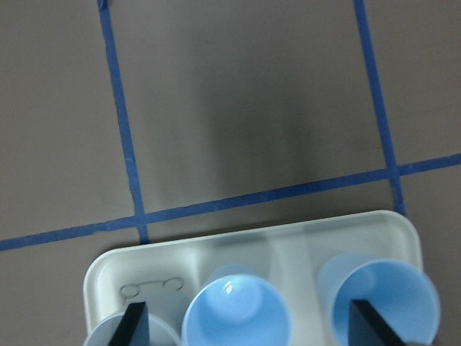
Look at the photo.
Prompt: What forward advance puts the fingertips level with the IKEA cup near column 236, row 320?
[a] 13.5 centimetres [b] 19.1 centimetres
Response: [a] 13.5 centimetres

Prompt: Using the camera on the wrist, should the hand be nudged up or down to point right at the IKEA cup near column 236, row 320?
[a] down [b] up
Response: [a] down

